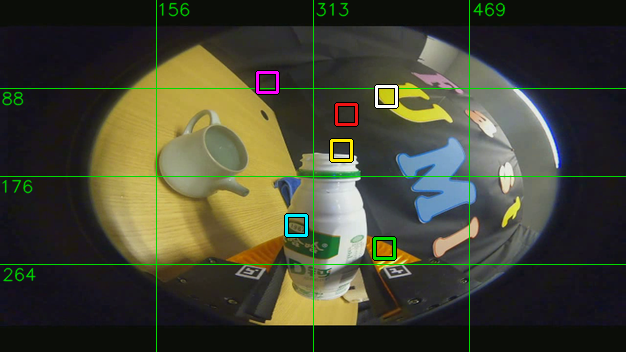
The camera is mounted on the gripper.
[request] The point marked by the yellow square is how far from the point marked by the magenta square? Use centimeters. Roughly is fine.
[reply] 47
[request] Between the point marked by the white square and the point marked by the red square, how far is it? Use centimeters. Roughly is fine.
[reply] 24
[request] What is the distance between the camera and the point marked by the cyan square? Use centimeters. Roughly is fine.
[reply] 9
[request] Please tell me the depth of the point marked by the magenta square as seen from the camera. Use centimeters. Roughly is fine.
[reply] 43
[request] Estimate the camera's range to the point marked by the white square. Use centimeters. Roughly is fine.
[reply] 46
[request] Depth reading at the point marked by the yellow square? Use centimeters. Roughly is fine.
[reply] 53
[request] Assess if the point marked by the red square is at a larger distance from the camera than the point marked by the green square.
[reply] yes
